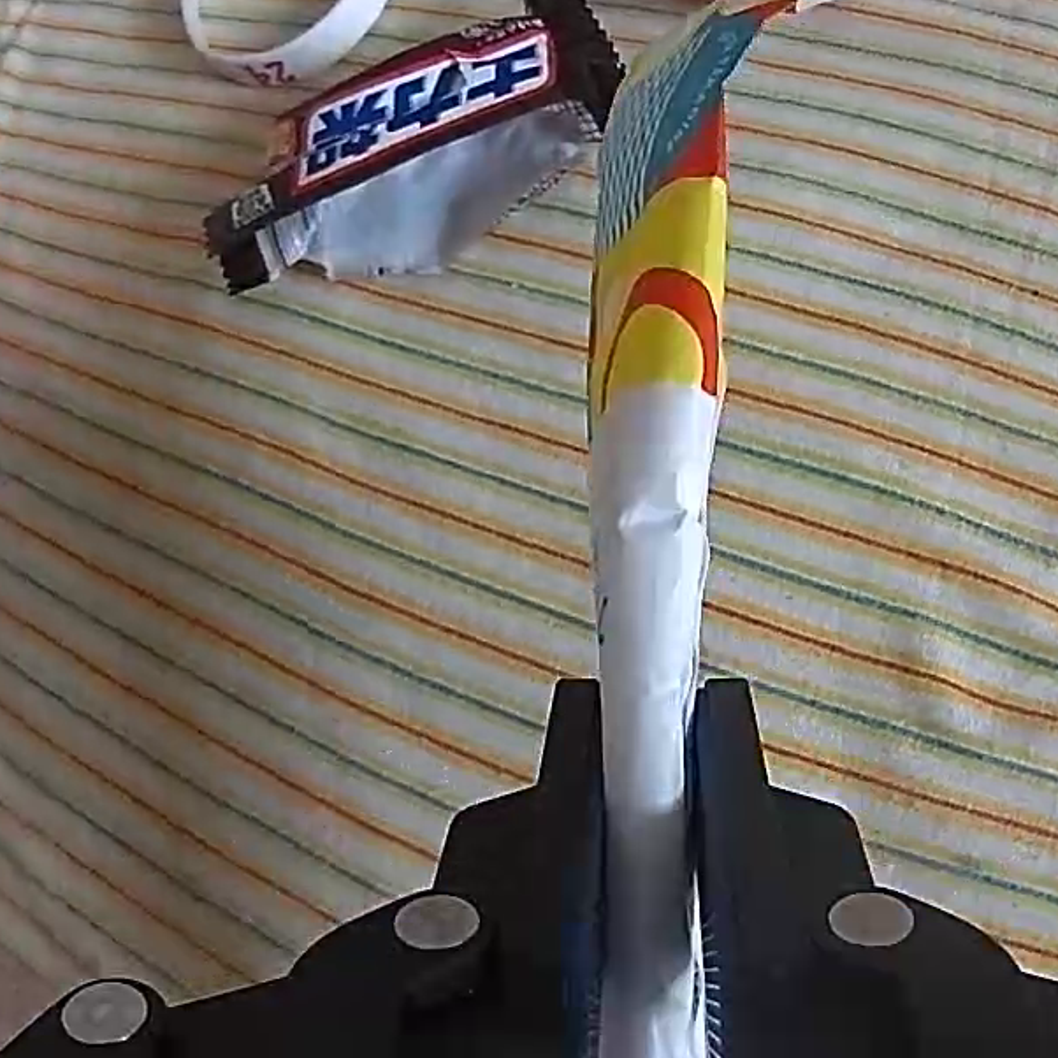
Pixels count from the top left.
The estimated length of the candy bar wrapper @ (405, 164) is 0.088 m.
The candy bar wrapper @ (405, 164) is at a depth of 0.199 m.
